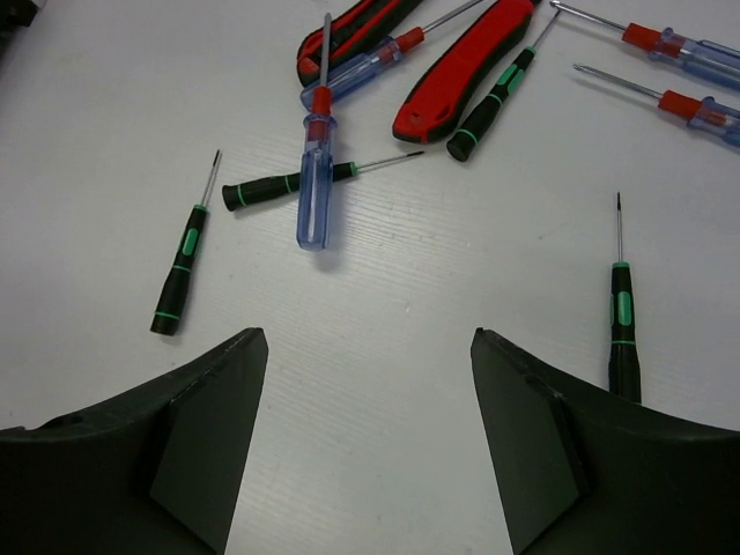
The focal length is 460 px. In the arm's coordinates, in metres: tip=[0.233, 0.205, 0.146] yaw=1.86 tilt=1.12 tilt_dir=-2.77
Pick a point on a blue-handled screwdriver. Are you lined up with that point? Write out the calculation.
Blue-handled screwdriver: pixel (317, 164)
Spot straight below the gripper: (408, 366)
Error right in the image: about -0.054 m
Error up in the image: about 0.131 m
Image right, in the arm's axes = (cos(yaw), sin(yaw)) = (cos(1.86), sin(1.86)) = (-0.285, 0.958)
Image up, in the arm's axes = (-sin(yaw), cos(yaw)) = (-0.958, -0.285)
Move = error right * image right + error up * image up = -0.054 * (-0.285, 0.958) + 0.131 * (-0.958, -0.285) = (-0.110, -0.089) m
Goal = tip + move = (0.233, 0.205) + (-0.110, -0.089) = (0.123, 0.116) m
Length of the move = sqrt((-0.110)^2 + (-0.089)^2) = 0.141 m
Lined up (within 0.02 m)? 0.141 >= 0.02, so no
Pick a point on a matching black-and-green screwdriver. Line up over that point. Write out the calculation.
Matching black-and-green screwdriver: pixel (263, 190)
Spot straight below the gripper: (408, 366)
Error right in the image: about -0.098 m
Error up in the image: about 0.123 m
Image right, in the arm's axes = (cos(yaw), sin(yaw)) = (cos(1.86), sin(1.86)) = (-0.285, 0.958)
Image up, in the arm's axes = (-sin(yaw), cos(yaw)) = (-0.958, -0.285)
Move = error right * image right + error up * image up = -0.098 * (-0.285, 0.958) + 0.123 * (-0.958, -0.285) = (-0.090, -0.129) m
Goal = tip + move = (0.233, 0.205) + (-0.090, -0.129) = (0.143, 0.076) m
Length of the move = sqrt((-0.090)^2 + (-0.129)^2) = 0.157 m
Lined up before moving (within 0.02 m)? 0.157 >= 0.02, so no
